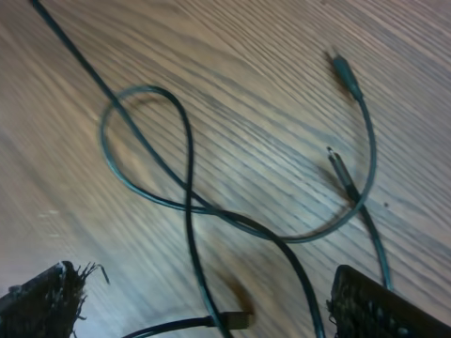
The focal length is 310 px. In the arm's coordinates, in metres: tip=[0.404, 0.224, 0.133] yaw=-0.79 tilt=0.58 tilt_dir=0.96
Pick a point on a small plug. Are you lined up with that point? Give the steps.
Small plug: at (341, 66)
Spot straight below the gripper: (233, 239)
Error right in the picture ~ 0.086 m
Error up in the picture ~ 0.134 m
Picture right, in the arm's axes = (cos(yaw), sin(yaw)) = (cos(-0.79), sin(-0.79)) = (0.704, -0.710)
Picture up, in the arm's axes = (-sin(yaw), cos(yaw)) = (0.710, 0.704)
Move = error right * picture right + error up * picture up = 0.086 * (0.704, -0.710) + 0.134 * (0.710, 0.704) = (0.156, 0.033) m
Goal = tip + move = (0.404, 0.224) + (0.156, 0.033) = (0.560, 0.257) m
Distance to move = sqrt(0.156**2 + 0.033**2) = 0.159 m
Lined up (within 0.02 m)? 0.159 >= 0.02, so no
